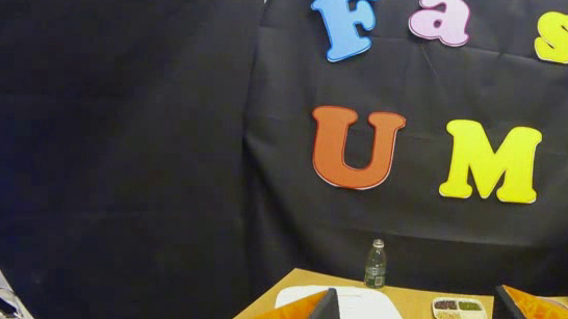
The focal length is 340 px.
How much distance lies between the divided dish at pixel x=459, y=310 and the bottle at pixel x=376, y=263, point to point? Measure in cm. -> Around 27.1 cm
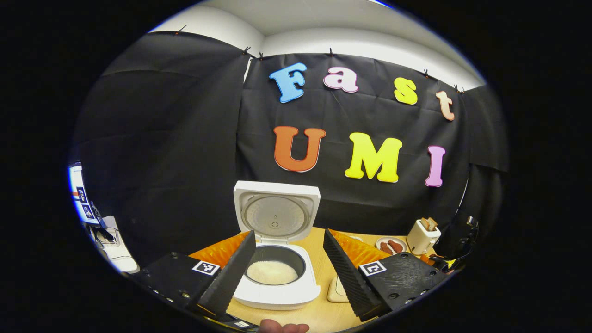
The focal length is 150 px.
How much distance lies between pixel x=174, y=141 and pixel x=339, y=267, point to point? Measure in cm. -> Around 84.7 cm
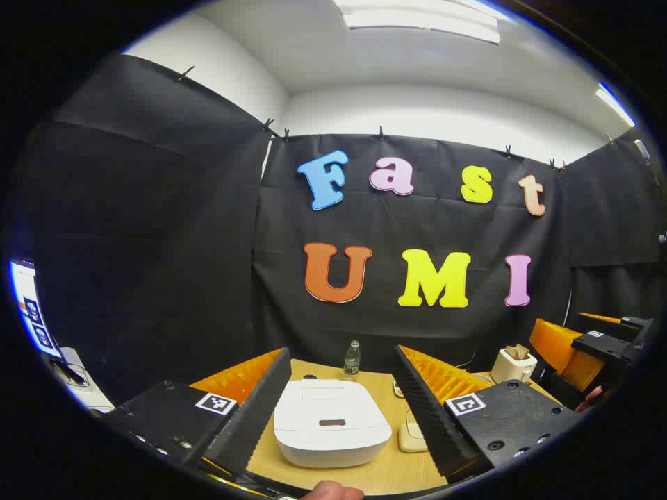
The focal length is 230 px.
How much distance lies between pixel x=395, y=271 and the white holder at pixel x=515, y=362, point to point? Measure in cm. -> Around 66.9 cm
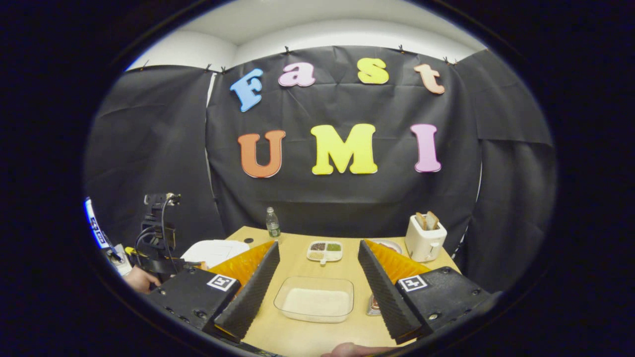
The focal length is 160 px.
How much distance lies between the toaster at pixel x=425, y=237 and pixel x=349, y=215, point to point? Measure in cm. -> Around 45.9 cm
